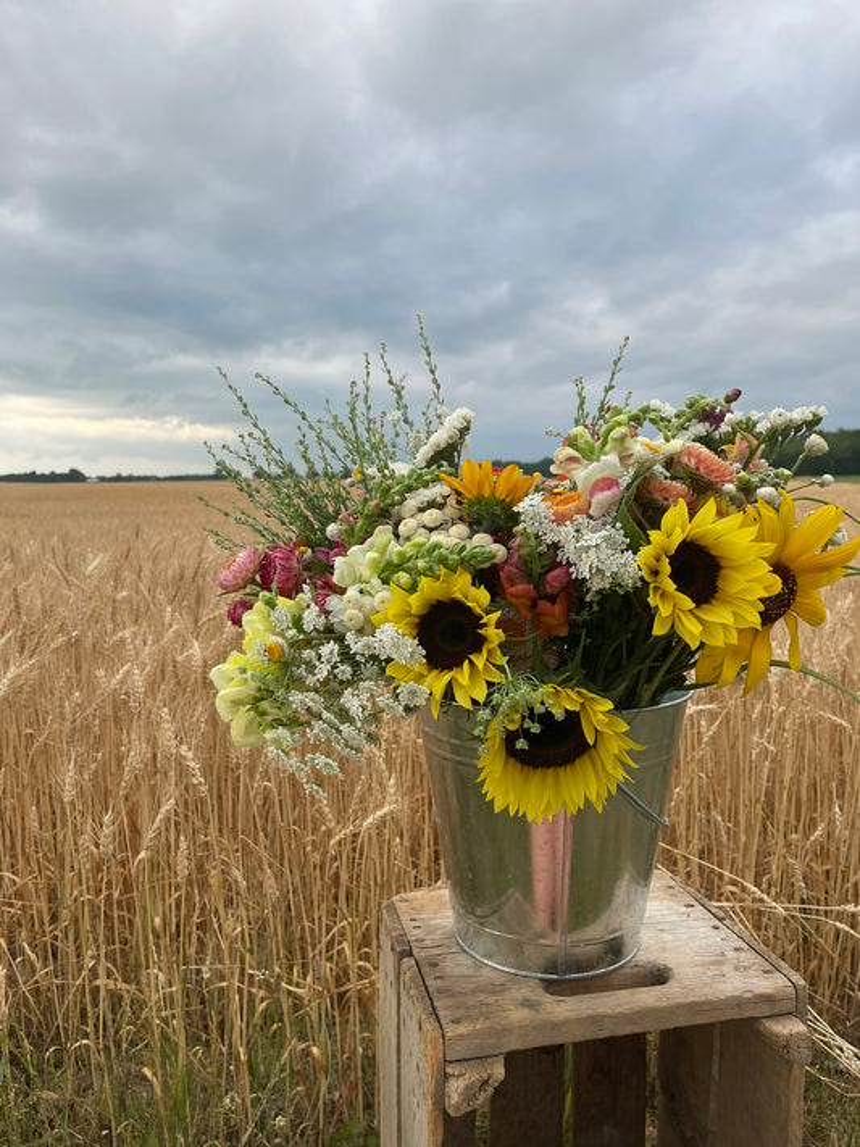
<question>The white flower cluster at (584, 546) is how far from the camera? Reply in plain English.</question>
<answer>In this image, the depth of the white flower cluster at (584, 546) is roughly 34.6 in.</answer>
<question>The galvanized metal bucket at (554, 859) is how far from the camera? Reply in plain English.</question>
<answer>In this image, the depth of the galvanized metal bucket at (554, 859) is roughly 41.7 in.</answer>
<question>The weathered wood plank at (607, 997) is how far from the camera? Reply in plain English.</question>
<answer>In this image, the depth of the weathered wood plank at (607, 997) is roughly 43.8 in.</answer>
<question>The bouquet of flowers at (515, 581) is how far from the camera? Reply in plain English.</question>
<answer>In this image, the depth of the bouquet of flowers at (515, 581) is roughly 36.8 in.</answer>
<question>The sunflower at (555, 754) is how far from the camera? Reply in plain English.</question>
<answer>In this image, the depth of the sunflower at (555, 754) is roughly 38.7 in.</answer>
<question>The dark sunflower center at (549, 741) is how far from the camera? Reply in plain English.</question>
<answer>In this image, the depth of the dark sunflower center at (549, 741) is roughly 38.8 in.</answer>
